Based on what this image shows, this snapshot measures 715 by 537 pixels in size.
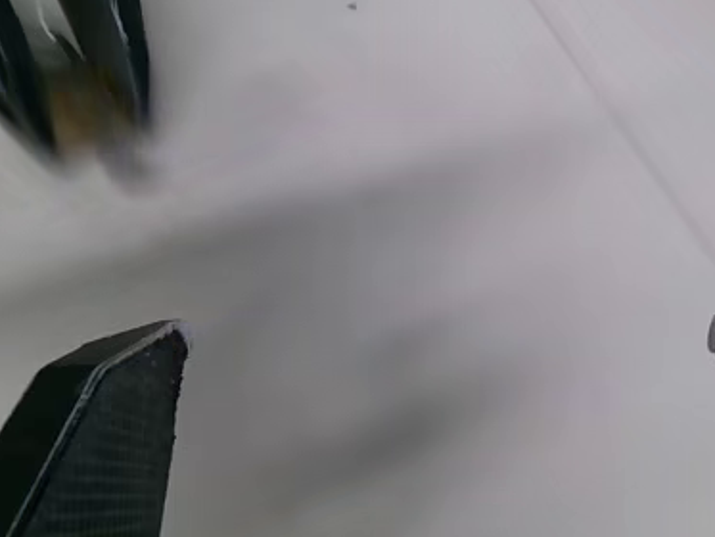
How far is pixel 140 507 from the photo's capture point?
0.266 ft

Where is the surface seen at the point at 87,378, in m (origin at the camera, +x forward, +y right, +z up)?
(0.073, -0.026, -0.011)

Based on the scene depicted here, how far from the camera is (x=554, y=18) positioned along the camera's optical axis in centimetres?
35.1

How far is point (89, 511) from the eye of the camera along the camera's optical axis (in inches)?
2.69

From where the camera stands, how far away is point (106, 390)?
0.242 feet

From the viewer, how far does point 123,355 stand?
0.262 ft

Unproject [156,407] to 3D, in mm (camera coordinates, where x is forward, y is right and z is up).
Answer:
(88, -24, -16)

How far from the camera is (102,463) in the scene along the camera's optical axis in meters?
0.071

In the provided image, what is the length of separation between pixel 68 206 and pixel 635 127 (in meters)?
0.244

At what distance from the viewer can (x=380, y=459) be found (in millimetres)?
186

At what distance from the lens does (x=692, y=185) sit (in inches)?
12.92

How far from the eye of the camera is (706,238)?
0.312 metres

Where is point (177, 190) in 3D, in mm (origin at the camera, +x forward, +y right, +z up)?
(214, -51, 22)
